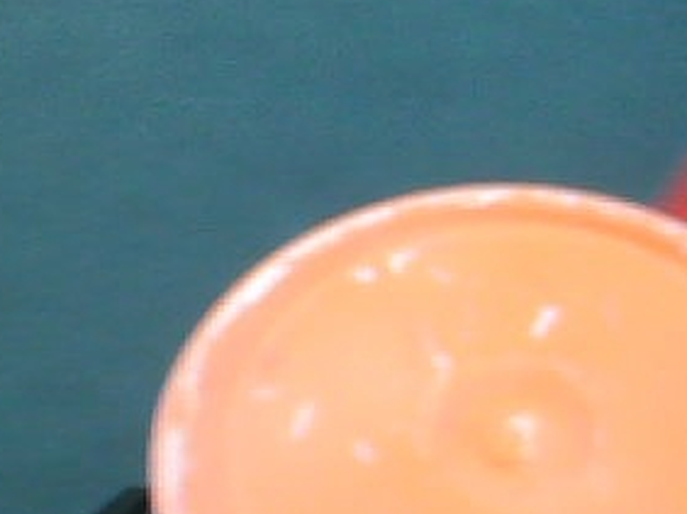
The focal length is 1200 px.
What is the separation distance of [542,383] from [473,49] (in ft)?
1.635

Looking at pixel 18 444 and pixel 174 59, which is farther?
pixel 174 59

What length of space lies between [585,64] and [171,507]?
0.501 meters

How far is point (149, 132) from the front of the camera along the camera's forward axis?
1.768ft

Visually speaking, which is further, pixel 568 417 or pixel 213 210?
pixel 213 210

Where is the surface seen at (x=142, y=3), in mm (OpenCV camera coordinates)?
(-99, -126, 610)

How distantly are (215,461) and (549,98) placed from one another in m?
0.475

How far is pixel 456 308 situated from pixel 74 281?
39.4cm

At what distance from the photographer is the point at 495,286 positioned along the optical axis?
94 mm

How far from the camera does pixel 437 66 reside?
56.6 cm

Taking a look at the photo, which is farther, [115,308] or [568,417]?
[115,308]

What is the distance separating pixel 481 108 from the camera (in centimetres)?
54.3

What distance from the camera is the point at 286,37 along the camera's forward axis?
588 mm

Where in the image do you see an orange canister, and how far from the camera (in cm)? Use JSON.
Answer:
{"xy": [510, 447], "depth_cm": 8.5}

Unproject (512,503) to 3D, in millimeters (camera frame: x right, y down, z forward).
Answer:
(12, 17, 82)

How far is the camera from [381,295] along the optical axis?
0.094 m

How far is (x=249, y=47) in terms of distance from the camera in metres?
0.582

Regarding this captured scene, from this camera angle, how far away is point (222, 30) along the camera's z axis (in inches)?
23.33
